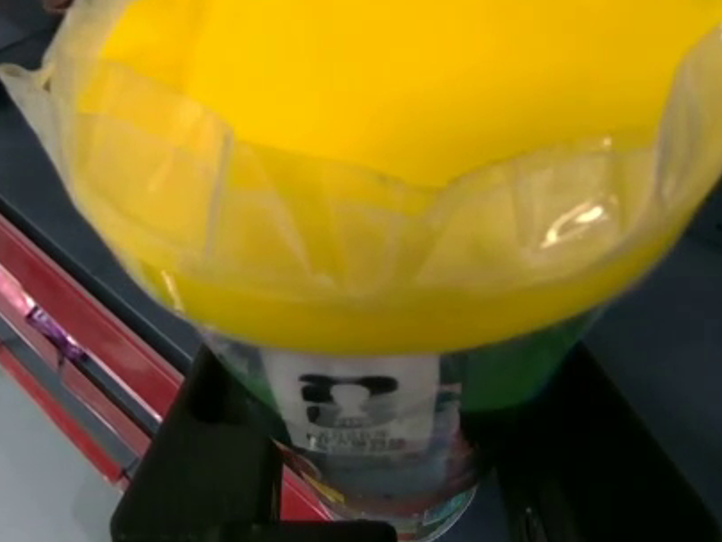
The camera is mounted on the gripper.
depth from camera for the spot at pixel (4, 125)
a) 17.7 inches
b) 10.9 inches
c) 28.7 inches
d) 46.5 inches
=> a)
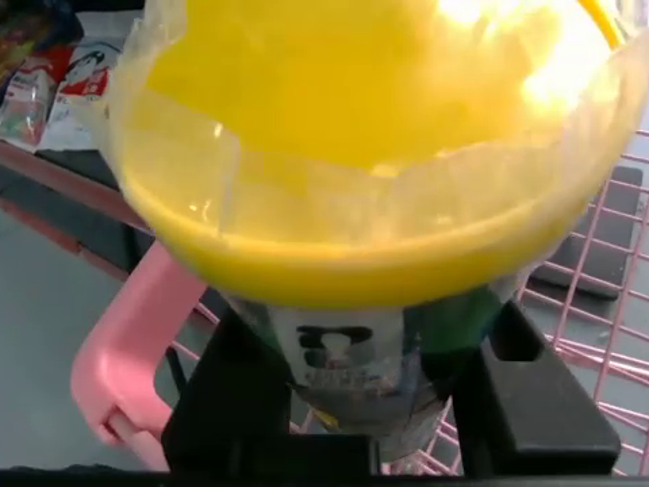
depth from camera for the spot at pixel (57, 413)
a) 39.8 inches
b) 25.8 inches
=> a)
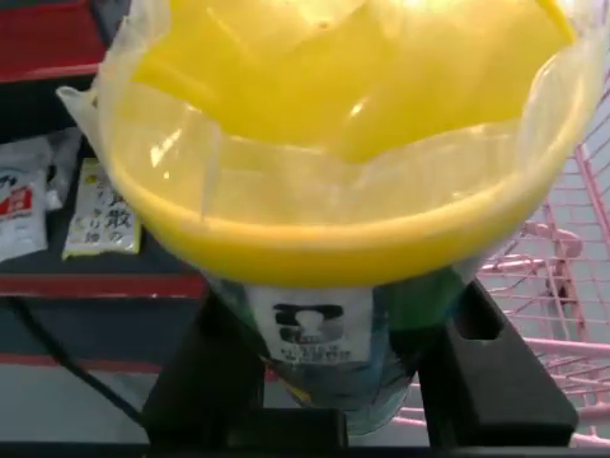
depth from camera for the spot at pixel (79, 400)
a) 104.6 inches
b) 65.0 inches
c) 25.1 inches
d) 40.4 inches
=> d)
